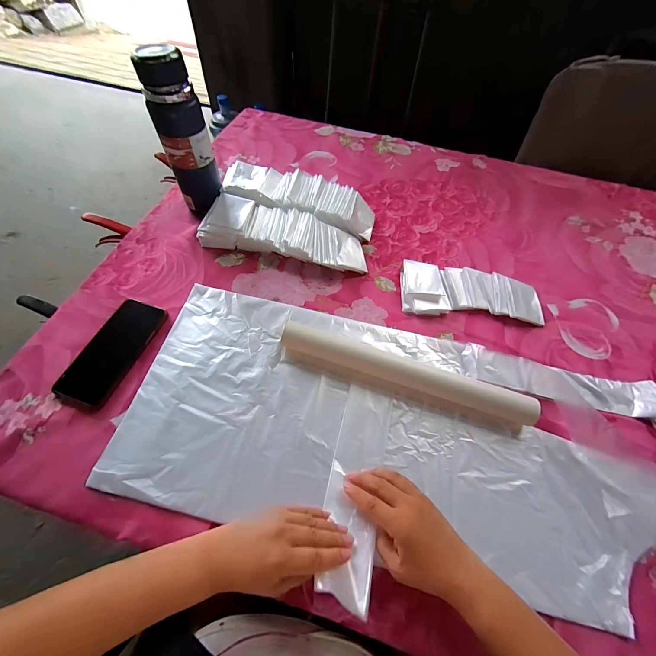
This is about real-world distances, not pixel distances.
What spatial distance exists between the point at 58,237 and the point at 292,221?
4.727ft

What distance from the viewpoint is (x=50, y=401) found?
386 mm

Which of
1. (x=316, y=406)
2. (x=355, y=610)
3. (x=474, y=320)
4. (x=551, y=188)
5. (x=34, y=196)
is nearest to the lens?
(x=355, y=610)

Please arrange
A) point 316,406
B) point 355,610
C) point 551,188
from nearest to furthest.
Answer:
point 355,610 → point 316,406 → point 551,188

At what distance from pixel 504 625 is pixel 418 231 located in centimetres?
56.5

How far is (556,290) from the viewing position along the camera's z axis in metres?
0.530

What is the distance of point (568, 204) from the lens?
2.132ft

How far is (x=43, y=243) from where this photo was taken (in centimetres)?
130.5

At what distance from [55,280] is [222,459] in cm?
152.4

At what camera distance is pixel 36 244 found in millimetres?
1295

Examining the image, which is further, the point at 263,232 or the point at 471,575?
the point at 263,232

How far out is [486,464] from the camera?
1.245ft

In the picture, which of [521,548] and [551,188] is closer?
[521,548]

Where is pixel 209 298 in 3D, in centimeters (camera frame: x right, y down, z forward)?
(-19.6, -4.8, 47.9)

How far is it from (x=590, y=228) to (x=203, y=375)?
2.651 feet

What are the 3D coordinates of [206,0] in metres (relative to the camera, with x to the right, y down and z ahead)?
(-0.478, -1.289, 1.141)

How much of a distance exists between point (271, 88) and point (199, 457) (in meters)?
1.623

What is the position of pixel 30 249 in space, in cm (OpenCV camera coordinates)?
(-131.8, -35.0, 128.5)

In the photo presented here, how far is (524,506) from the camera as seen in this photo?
1.177 ft

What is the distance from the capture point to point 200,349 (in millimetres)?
434

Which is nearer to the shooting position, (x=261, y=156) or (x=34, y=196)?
(x=261, y=156)

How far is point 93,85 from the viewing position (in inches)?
73.20

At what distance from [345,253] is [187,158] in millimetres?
305
